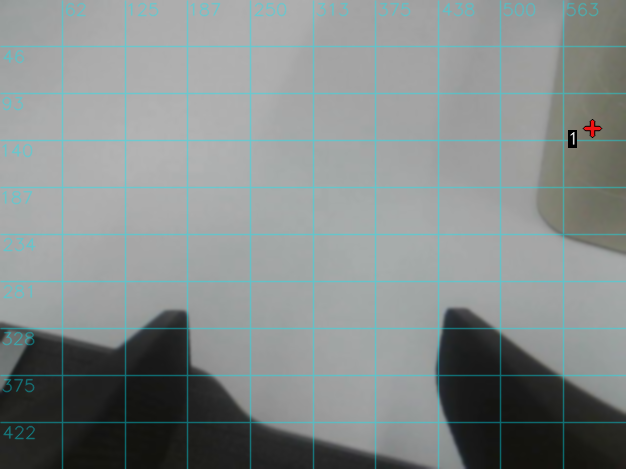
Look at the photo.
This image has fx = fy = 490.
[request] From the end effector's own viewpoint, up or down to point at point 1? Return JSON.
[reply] {"estimate": "up"}
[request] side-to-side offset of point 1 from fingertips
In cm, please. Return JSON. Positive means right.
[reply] {"right_cm": 16.9}
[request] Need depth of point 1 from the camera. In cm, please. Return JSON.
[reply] {"estimate_cm": 29.2}
